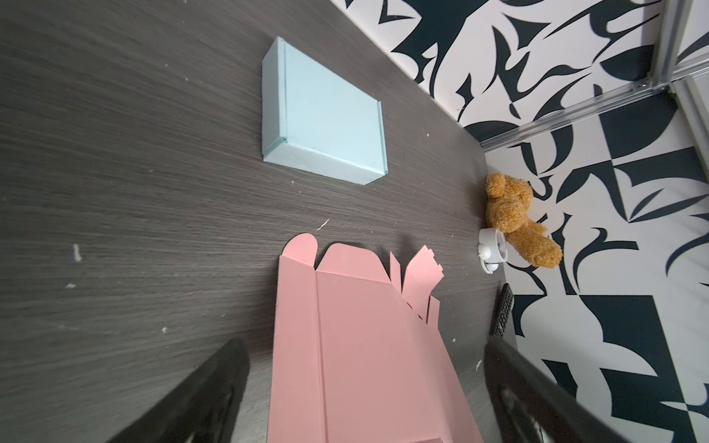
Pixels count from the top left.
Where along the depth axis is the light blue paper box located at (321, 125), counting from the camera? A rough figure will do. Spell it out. Twenty-six centimetres
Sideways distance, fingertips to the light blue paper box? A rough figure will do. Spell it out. Left: four centimetres
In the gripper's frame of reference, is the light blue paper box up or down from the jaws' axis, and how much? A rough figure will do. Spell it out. Up: five centimetres
